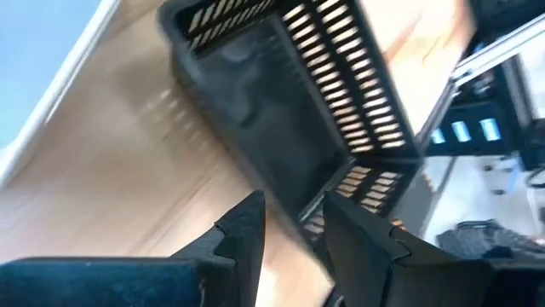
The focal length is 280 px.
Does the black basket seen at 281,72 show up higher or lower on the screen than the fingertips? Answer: Higher
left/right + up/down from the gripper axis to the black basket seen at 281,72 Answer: 0.006 metres to the left, 0.044 metres up
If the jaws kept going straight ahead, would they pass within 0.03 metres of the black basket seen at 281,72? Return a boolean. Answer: False
